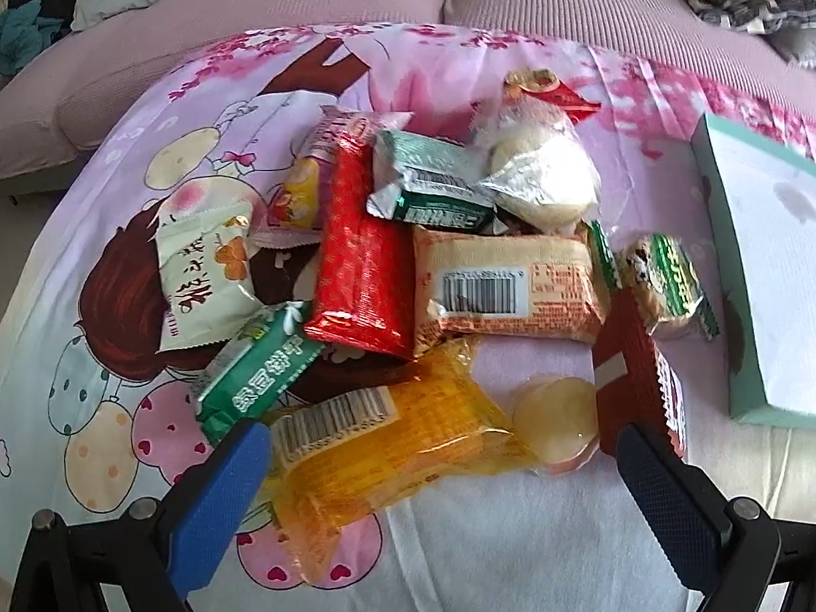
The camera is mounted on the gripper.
- Against the green mung-bean cake packet, is the barcode label positioned right or left in this shot?
[a] right [b] left
- a
- Is the barcode label less than 0.9 cm wide from edge to edge?
[a] No [b] Yes
- a
- Moving the pink cartoon-printed cloth at (509, 579) horizontally to reach the glossy red foil bar: right or left?
[a] left [b] right
- a
- The barcode label is the goal: which vertical direction on screen gets the pink cartoon-printed cloth at (509, 579) there?
[a] up [b] down
- a
- In the image, going from the green mung-bean cake packet to the glossy red foil bar, is the direction up or down?
[a] up [b] down
- a
